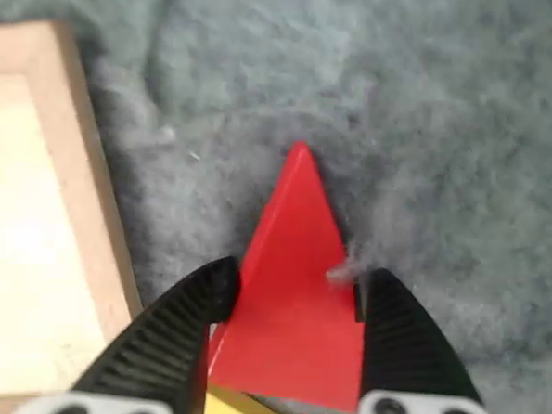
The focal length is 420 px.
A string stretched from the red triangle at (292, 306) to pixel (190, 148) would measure 5.2cm.
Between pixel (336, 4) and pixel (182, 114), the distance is 4.6cm.
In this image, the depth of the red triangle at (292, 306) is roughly 11.8cm.
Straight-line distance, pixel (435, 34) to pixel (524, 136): 3.5cm.
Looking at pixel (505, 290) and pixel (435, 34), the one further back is pixel (505, 290).
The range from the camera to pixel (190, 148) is 11.3cm.
